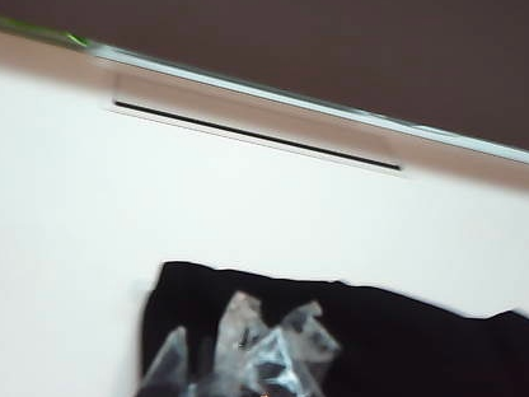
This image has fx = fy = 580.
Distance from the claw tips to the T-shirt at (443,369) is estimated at 377 millimeters.
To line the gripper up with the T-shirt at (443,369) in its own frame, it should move 145 millimeters right and 272 millimeters down.
